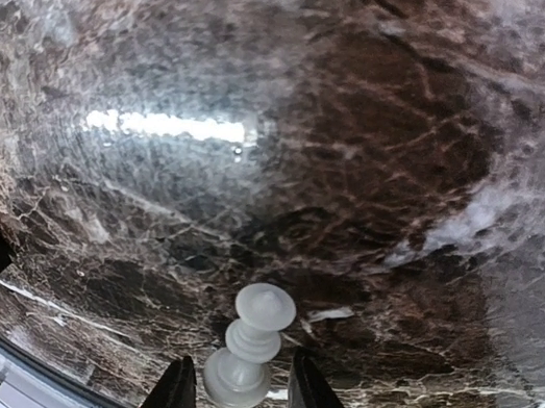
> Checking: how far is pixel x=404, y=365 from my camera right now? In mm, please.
84
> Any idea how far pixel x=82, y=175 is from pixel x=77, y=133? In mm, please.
11
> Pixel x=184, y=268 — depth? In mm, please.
82
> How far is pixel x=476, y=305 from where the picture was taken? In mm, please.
66
